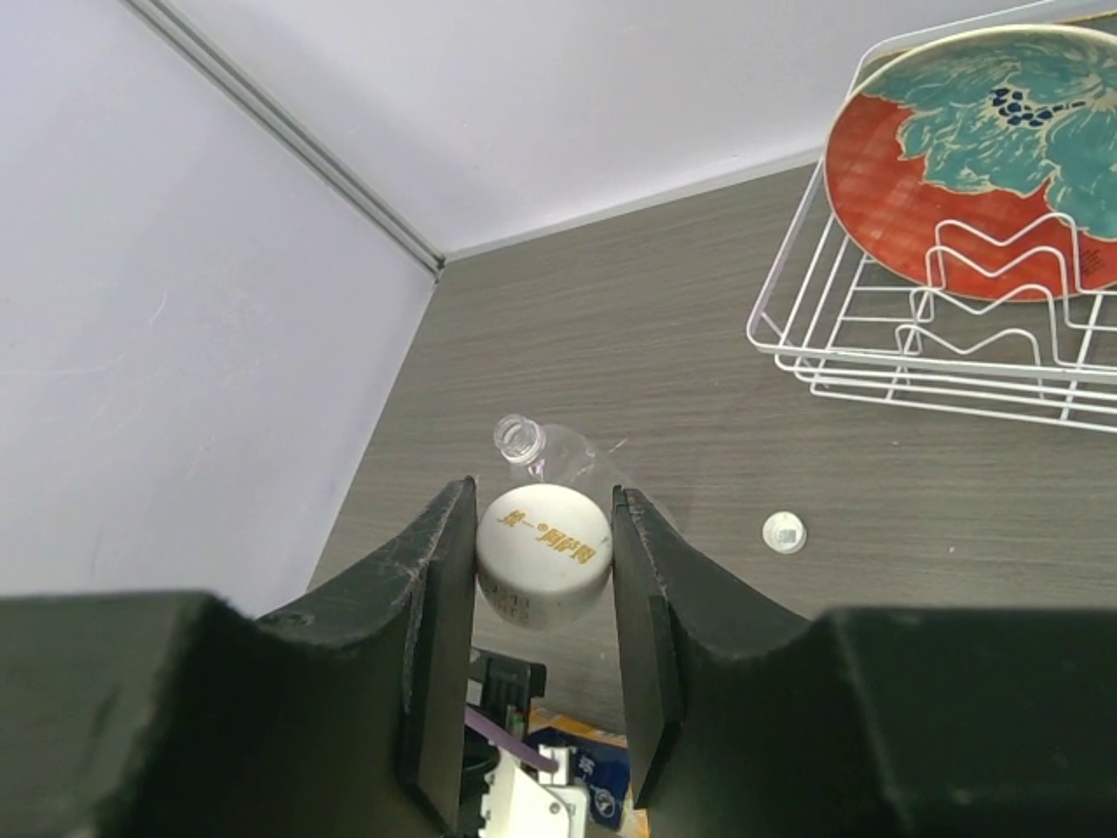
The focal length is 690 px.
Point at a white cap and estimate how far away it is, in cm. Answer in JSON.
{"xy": [545, 540], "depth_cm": 13.8}
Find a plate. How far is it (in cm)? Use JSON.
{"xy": [986, 130], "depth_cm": 42.2}
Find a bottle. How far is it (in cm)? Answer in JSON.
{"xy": [555, 454], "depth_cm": 47.3}
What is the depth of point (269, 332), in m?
0.916
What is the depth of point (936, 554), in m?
0.460
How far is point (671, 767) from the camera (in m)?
0.081
